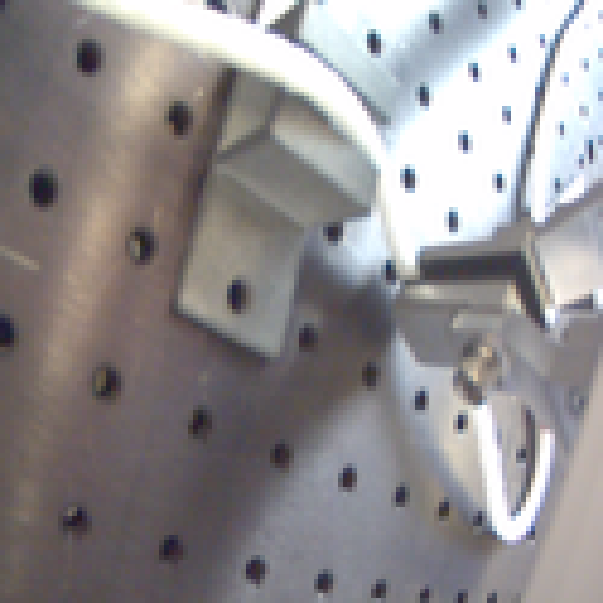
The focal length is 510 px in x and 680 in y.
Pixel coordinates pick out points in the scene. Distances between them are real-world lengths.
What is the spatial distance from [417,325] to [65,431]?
88mm

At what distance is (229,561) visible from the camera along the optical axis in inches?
4.83

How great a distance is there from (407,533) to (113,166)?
0.125 metres

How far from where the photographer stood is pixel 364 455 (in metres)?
0.149

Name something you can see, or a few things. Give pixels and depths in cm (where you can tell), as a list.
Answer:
- metal fixture (272, 219): 12.6 cm
- cable (311, 74)

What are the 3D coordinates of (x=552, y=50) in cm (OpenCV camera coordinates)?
(13.0, -9.8, 22.9)

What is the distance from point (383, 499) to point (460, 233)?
7.6cm

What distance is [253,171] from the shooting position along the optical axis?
4.47 inches

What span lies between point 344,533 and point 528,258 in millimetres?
80

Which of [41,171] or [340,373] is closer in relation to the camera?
[41,171]

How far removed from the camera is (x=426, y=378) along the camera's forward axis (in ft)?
0.544

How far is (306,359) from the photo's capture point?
137mm

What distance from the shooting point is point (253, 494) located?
127mm

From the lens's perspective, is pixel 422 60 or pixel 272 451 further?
pixel 422 60

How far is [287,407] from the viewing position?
5.24 inches

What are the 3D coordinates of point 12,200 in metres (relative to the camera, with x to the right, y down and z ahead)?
(-0.060, -0.016, 0.093)

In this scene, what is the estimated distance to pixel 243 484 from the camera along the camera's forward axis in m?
0.125

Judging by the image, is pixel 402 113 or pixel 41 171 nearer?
pixel 41 171
